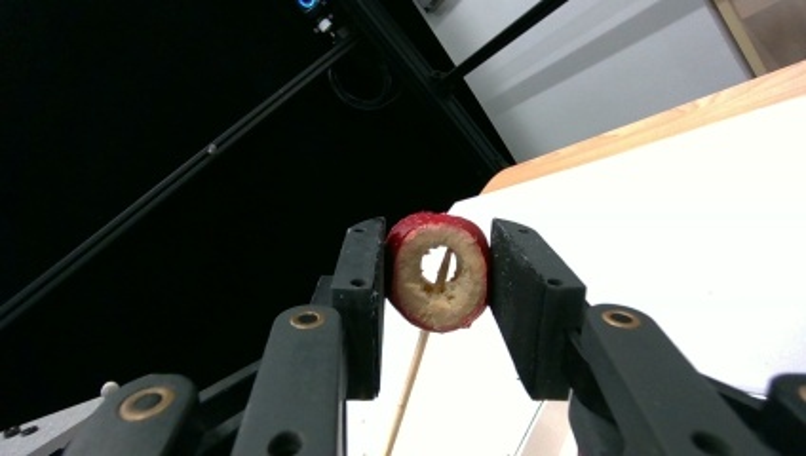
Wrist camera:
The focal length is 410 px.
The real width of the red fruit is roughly twenty-two millimetres.
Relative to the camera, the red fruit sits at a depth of ninety-six millimetres.
